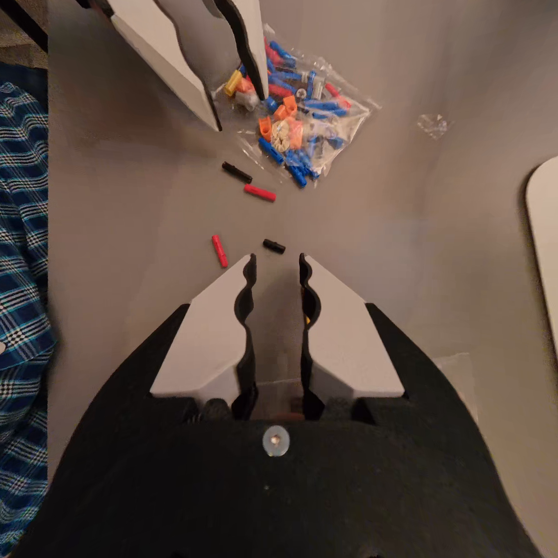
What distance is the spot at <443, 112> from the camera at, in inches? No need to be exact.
7 in or so.

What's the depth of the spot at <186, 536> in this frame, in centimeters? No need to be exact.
4 cm from the camera.

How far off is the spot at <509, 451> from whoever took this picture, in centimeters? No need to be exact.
15 cm from the camera.

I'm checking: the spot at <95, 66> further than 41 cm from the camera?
no

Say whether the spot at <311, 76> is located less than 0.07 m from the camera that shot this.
no

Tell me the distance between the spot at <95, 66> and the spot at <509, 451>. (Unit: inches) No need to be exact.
approx 16 in

